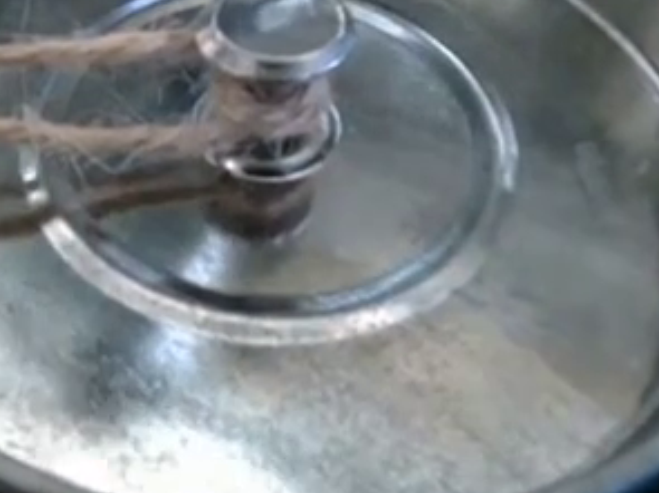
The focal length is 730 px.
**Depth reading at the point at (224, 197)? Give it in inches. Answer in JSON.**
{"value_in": 3.4}

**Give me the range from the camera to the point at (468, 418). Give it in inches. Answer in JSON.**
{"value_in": 3.2}

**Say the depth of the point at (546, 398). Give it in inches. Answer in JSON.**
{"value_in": 3.3}

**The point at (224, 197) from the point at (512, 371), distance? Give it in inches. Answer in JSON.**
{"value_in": 1.5}

